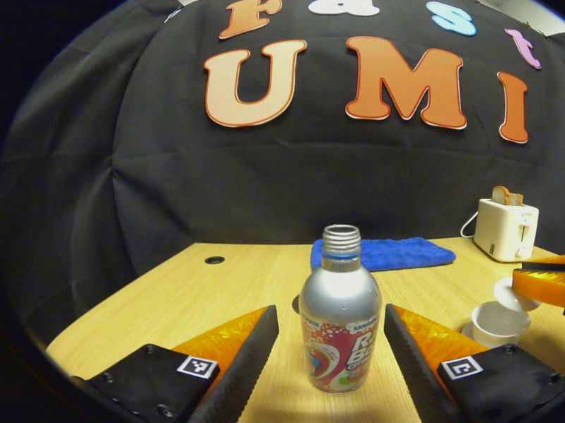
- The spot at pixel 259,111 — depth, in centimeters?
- 51.7 cm from the camera.
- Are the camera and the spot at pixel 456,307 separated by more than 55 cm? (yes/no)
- no
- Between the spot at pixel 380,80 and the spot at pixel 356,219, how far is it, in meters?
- Approximately 0.431 m.
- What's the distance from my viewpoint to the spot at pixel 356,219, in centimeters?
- I'd say 57.1 cm.
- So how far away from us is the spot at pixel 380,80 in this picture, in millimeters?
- Depth: 443 mm.
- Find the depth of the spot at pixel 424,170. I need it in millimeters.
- Around 507 mm.
